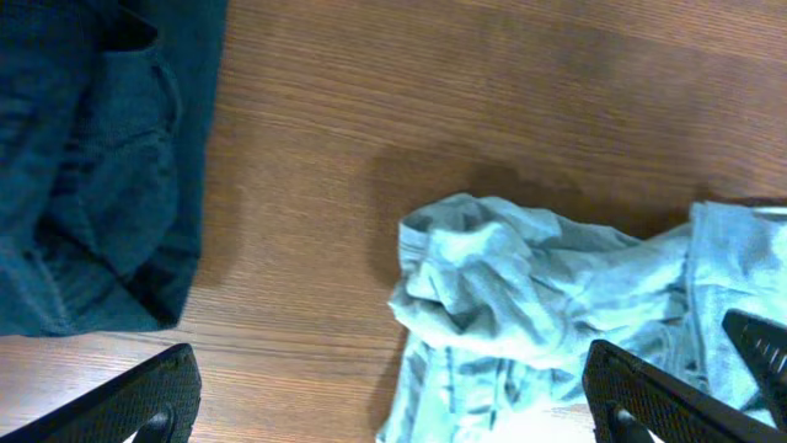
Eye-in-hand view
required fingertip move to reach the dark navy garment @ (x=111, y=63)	left: 135 mm / up: 57 mm / forward: 132 mm
